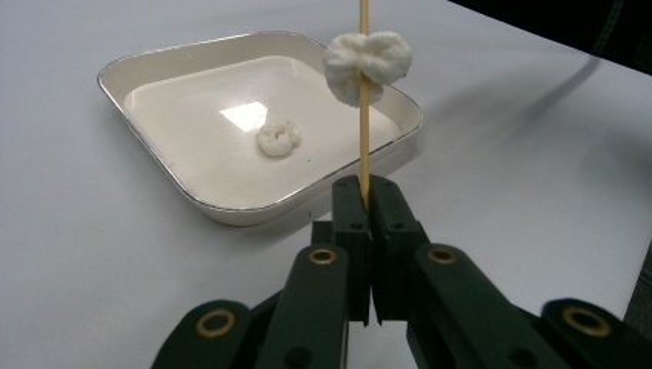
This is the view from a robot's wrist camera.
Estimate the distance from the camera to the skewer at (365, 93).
8.5cm
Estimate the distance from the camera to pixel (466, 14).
44.4cm
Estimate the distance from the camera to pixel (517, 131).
24.1cm
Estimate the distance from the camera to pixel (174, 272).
12.9cm
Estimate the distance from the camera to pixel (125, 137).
18.0cm
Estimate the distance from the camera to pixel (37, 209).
14.0cm
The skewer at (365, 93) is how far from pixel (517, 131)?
20.4cm
